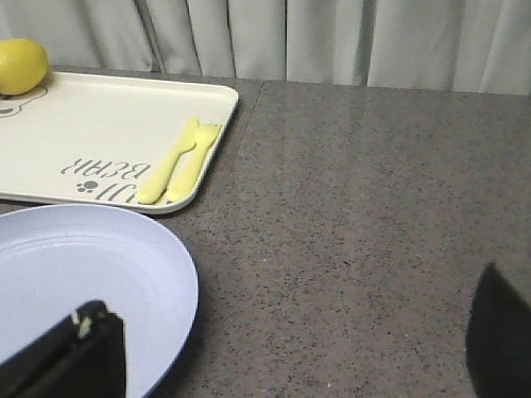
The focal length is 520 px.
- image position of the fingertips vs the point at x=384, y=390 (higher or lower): Higher.
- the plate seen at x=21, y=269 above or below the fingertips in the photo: Above.
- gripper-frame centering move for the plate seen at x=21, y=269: 209 millimeters left, then 132 millimeters down.
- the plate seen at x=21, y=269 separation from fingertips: 364 millimeters.
